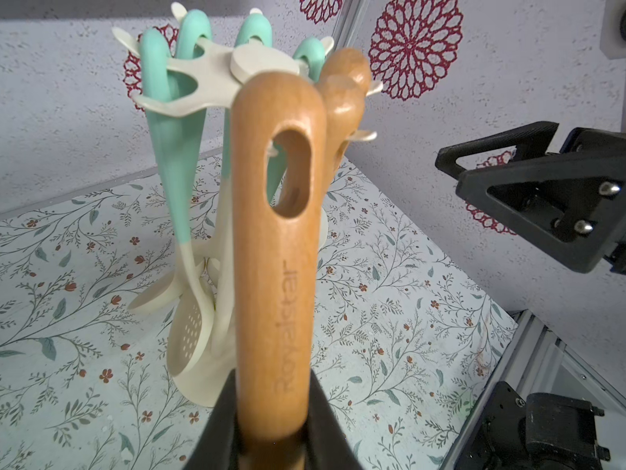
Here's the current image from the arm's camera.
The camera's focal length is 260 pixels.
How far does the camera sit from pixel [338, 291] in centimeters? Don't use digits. Fifty-three centimetres.
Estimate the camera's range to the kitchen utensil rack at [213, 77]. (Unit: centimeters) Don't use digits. Ten centimetres.
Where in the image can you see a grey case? Not in frame.
